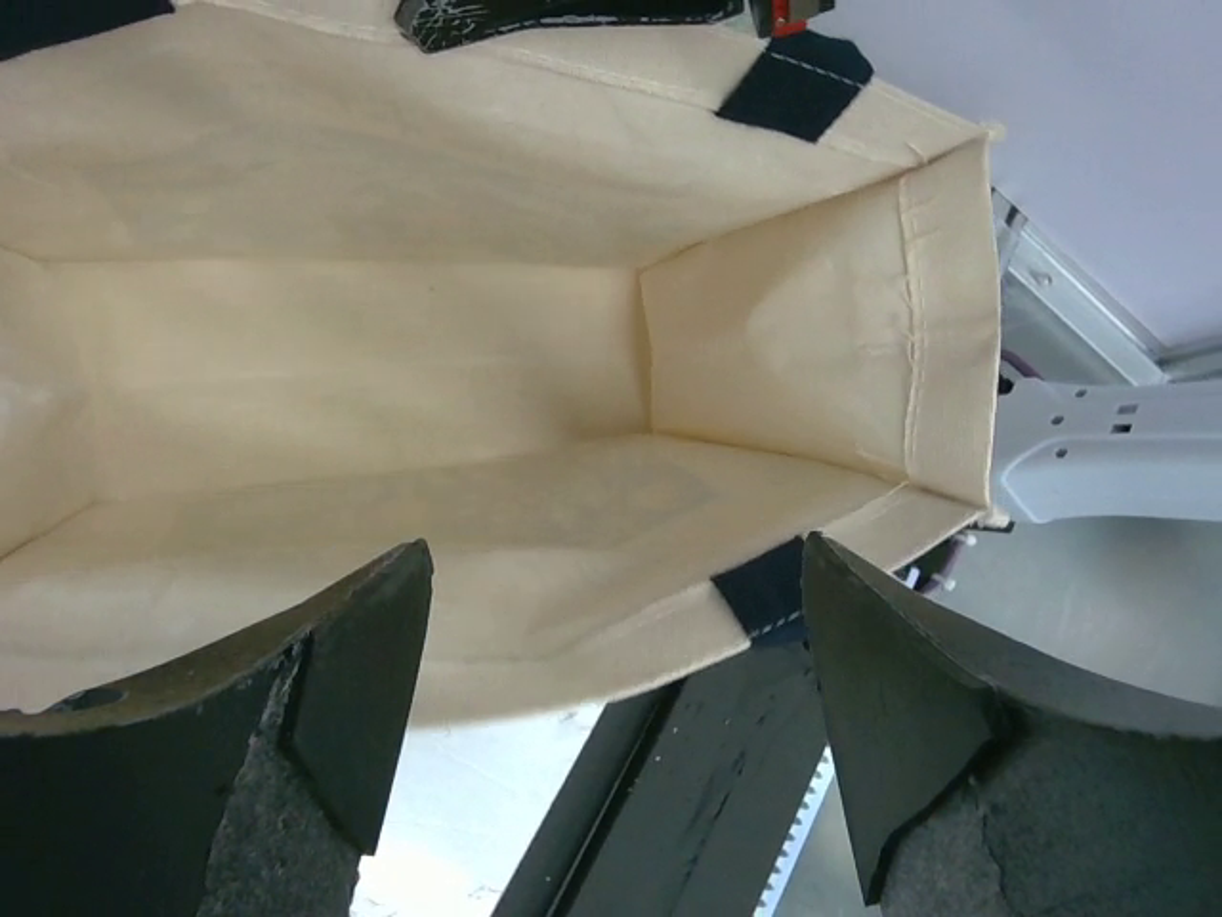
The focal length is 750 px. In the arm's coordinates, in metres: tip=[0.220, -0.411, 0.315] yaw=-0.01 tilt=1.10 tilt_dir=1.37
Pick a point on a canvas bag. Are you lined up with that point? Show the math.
Canvas bag: at (350, 295)
Where the gripper would land if lowered straight down: (499, 576)
Gap right in the picture: about -0.057 m
Gap up in the picture: about 0.147 m
Picture right, in the arm's axes = (cos(yaw), sin(yaw)) = (cos(-0.01), sin(-0.01)) = (1.000, -0.010)
Picture up, in the arm's axes = (-sin(yaw), cos(yaw)) = (0.010, 1.000)
Move = gap right * picture right + gap up * picture up = -0.057 * (1.000, -0.010) + 0.147 * (0.010, 1.000) = (-0.056, 0.148) m
Goal = tip + move = (0.220, -0.411) + (-0.056, 0.148) = (0.164, -0.263) m
Distance to move = sqrt((-0.056)^2 + 0.148^2) = 0.158 m
Lined up (within 0.02 m)? 0.158 >= 0.02, so no
